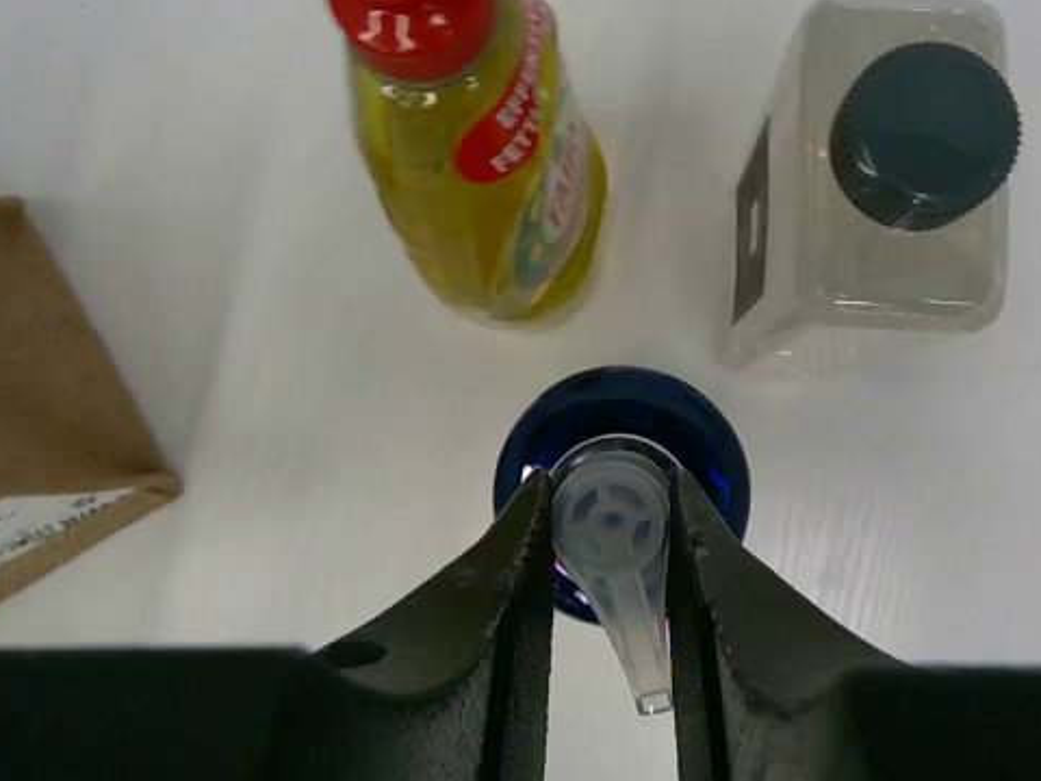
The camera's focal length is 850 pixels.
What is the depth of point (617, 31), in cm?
35.3
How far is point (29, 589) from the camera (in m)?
0.333
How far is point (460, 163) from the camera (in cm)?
18.5
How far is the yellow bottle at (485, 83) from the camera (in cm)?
19.2
